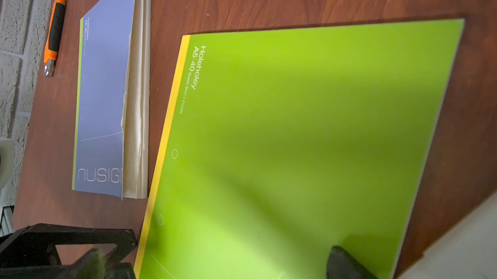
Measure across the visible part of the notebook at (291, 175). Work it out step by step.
Real size ~ 15.0 cm
Opposite edges: (159, 148), (413, 201)
Apparent size = sqrt((413 - 159)**2 + (201 - 148)**2) = 259 px
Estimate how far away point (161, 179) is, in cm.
17.4
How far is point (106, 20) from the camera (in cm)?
24.5
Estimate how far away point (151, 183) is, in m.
0.182
